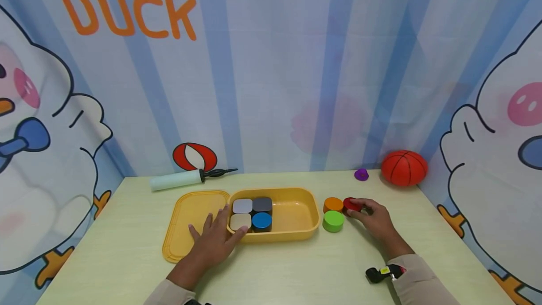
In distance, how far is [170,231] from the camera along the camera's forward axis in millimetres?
607

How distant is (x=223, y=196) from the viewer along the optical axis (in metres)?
0.708

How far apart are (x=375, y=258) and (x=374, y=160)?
1.248 ft

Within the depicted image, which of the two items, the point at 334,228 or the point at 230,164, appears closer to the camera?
the point at 334,228

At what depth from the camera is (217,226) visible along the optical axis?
0.547 m

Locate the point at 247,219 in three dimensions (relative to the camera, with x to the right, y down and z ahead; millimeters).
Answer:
(-63, 195, 603)

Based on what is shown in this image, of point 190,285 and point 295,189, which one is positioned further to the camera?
point 295,189

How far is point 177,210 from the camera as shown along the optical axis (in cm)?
66.8

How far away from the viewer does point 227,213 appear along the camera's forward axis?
0.577 m

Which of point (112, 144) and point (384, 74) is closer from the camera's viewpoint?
point (384, 74)

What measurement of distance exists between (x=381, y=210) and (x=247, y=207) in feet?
1.158

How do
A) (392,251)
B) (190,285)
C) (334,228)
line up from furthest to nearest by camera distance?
(334,228), (392,251), (190,285)

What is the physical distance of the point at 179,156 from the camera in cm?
75.1

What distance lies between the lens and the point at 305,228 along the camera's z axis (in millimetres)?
627

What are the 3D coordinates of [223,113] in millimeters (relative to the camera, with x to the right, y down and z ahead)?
(-136, -122, 654)

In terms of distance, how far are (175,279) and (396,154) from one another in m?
0.696

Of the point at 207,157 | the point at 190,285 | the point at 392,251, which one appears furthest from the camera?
the point at 207,157

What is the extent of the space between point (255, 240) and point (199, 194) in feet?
0.822

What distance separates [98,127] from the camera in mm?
658

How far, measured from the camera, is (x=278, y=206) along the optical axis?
25.91 inches

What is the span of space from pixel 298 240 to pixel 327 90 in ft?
1.487

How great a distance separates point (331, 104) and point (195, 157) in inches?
18.36

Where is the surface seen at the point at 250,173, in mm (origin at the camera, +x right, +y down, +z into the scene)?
(-74, 83, 825)
